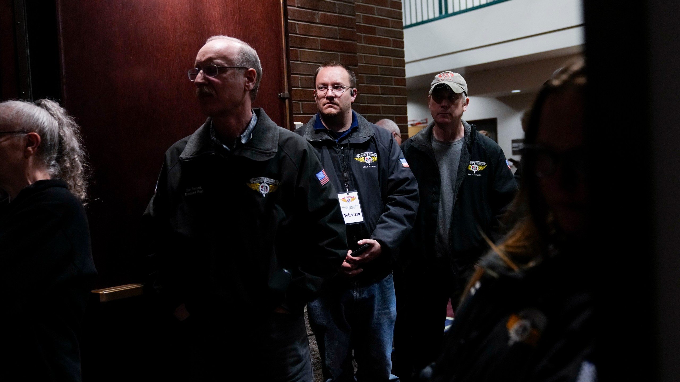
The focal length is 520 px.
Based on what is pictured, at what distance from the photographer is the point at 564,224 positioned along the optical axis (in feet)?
1.96

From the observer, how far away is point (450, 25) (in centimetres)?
1122

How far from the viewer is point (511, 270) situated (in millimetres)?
753

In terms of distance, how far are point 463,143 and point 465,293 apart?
2.58 m

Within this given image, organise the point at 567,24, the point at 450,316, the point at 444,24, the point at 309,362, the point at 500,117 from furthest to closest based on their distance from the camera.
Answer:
the point at 500,117 → the point at 444,24 → the point at 567,24 → the point at 450,316 → the point at 309,362

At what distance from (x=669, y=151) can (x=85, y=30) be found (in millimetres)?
3017

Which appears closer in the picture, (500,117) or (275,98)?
(275,98)

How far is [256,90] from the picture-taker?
2518mm

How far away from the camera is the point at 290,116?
12.4 feet

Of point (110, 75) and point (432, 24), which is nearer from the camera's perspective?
point (110, 75)

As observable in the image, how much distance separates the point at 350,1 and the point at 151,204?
2.69 meters

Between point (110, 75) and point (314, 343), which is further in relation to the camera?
point (314, 343)

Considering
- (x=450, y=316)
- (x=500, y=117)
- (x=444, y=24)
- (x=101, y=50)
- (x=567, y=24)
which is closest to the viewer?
(x=101, y=50)

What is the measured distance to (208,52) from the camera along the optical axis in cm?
234

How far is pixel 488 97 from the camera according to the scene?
532 inches

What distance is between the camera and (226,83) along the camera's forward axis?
2.33 metres

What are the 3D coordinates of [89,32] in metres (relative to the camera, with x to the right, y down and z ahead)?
(-1.36, -0.86, 2.82)

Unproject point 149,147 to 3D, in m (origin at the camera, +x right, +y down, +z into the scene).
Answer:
(-1.11, -0.25, 3.03)

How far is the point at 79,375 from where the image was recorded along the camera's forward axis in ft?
6.18

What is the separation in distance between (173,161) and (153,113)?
78cm

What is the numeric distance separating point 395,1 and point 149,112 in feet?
9.70

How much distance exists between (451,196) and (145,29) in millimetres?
2099

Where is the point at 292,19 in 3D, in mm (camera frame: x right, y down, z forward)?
(-343, -1240, 3768)
